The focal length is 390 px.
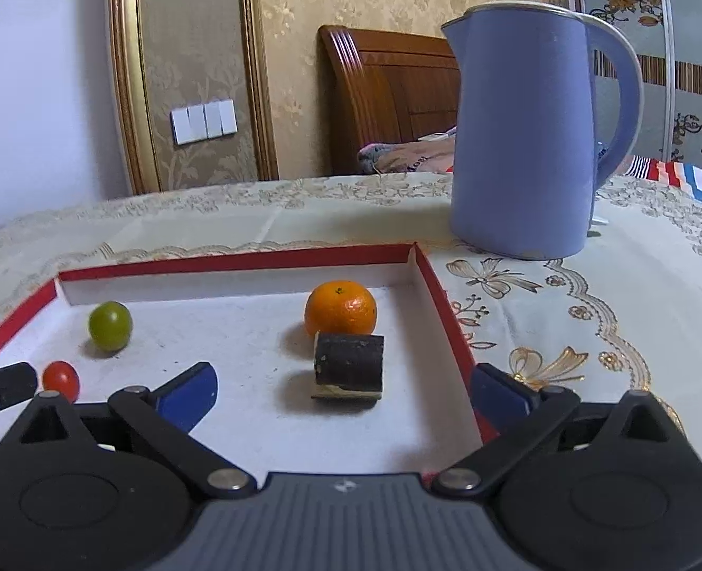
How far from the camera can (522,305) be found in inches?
10.35

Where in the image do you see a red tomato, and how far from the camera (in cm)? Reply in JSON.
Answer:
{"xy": [61, 378], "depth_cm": 18.8}

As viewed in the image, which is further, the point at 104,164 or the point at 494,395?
the point at 104,164

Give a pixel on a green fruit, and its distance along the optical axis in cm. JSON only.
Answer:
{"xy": [110, 325], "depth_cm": 23.0}

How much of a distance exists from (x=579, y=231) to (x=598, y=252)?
32 mm

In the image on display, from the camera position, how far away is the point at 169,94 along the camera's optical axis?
81.5 centimetres

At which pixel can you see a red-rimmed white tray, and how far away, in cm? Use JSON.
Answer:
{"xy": [440, 300], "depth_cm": 22.7}

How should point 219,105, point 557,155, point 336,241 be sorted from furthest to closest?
point 219,105, point 336,241, point 557,155

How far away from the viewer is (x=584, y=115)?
28.3 centimetres

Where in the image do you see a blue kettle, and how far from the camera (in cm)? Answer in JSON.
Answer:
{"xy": [530, 136], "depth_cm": 29.3}

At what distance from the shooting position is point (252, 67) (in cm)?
92.3

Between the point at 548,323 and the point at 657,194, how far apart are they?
0.480 m

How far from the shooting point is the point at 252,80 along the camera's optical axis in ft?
3.083

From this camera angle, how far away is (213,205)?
0.520m

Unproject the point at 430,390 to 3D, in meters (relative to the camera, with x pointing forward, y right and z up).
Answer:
(0.202, 0.042, -0.056)

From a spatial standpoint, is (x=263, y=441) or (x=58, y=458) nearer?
(x=58, y=458)

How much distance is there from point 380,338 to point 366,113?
1087 millimetres

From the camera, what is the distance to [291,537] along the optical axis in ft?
0.150

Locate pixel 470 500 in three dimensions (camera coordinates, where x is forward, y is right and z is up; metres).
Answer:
(0.054, 0.019, -0.035)

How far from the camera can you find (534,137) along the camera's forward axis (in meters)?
0.292

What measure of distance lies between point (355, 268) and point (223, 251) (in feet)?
0.536
